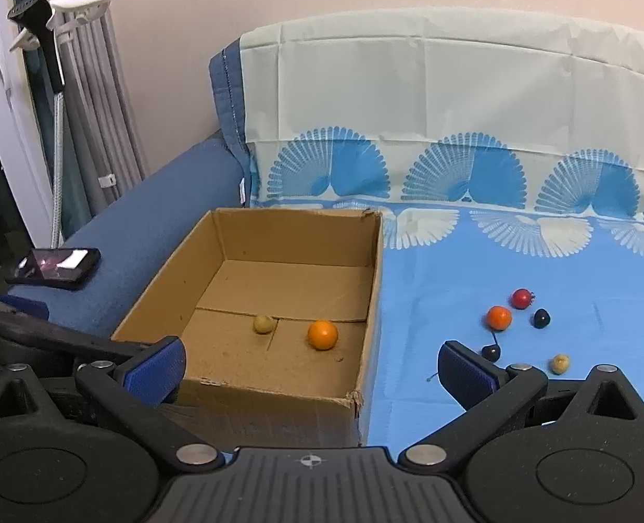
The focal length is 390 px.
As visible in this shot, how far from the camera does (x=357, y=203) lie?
0.837 meters

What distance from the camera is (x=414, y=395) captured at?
1.512 feet

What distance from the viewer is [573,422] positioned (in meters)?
0.060

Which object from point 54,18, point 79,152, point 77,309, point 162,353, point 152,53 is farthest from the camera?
point 152,53

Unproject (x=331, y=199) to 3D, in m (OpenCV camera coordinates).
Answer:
(0.022, -0.138, 0.856)

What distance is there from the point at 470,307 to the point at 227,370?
14.59 inches

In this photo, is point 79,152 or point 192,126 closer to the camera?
point 79,152

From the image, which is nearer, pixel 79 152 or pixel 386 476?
pixel 386 476

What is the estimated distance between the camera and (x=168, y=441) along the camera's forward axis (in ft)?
0.199

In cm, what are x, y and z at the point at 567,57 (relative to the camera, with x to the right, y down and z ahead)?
(51.4, -41.7, 60.8)

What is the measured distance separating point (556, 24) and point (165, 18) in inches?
40.03

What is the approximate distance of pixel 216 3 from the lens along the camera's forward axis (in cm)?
85.3

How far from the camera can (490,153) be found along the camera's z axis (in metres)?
0.735

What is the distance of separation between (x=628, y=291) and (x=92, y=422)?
2.461 feet

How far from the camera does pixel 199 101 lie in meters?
1.038

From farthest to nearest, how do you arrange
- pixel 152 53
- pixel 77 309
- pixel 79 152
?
1. pixel 152 53
2. pixel 79 152
3. pixel 77 309

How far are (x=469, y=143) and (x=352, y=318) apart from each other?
0.457m

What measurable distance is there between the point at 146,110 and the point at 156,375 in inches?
48.19

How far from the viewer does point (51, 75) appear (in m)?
0.675

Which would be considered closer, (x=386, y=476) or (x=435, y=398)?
(x=386, y=476)

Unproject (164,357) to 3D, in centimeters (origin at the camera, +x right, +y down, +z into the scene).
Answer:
(-4.8, 3.0, 11.1)

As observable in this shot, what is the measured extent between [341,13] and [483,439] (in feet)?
2.805

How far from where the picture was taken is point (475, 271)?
2.099 ft
